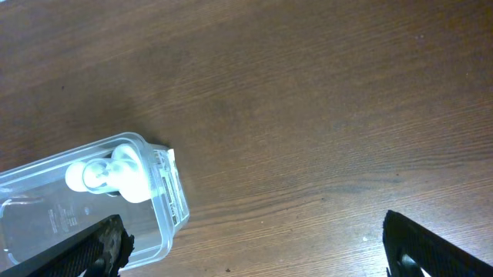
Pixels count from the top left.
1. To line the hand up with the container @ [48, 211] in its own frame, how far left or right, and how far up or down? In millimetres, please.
292 millimetres left and 182 millimetres down.
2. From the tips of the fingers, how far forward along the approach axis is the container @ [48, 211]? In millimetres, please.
214 millimetres.
